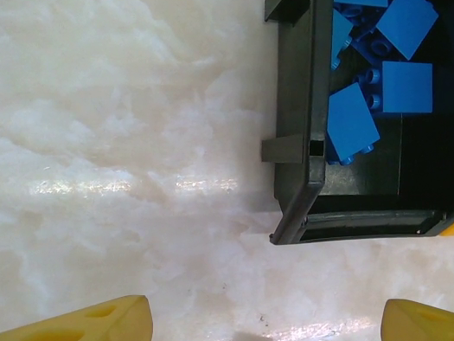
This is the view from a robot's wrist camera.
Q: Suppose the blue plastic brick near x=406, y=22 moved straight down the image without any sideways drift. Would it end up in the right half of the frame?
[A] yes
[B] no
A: [A]
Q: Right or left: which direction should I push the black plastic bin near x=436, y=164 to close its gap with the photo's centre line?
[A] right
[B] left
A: [B]
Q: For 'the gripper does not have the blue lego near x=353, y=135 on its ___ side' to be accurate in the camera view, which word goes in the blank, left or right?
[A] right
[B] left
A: [B]
